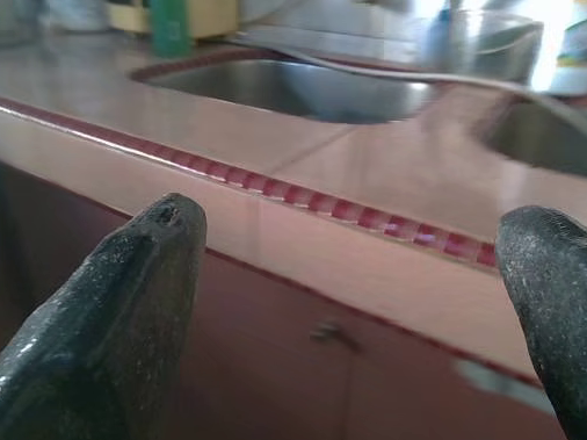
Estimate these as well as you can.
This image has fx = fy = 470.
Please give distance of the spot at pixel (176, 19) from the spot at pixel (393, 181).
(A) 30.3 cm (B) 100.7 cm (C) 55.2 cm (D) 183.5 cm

(C) 55.2 cm

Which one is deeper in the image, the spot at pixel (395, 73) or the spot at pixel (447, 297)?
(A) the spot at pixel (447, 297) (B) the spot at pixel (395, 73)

(B) the spot at pixel (395, 73)

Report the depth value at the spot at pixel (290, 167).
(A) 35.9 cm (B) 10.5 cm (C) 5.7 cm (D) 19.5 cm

(A) 35.9 cm

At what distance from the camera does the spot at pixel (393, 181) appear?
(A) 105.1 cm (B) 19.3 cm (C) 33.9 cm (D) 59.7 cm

(C) 33.9 cm

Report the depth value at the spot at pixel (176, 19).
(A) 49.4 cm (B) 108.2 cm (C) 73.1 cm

(C) 73.1 cm

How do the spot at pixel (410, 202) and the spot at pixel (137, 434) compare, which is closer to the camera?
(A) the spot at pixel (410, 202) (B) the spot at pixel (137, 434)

(B) the spot at pixel (137, 434)

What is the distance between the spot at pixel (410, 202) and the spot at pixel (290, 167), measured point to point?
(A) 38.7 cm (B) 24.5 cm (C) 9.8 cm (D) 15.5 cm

(C) 9.8 cm

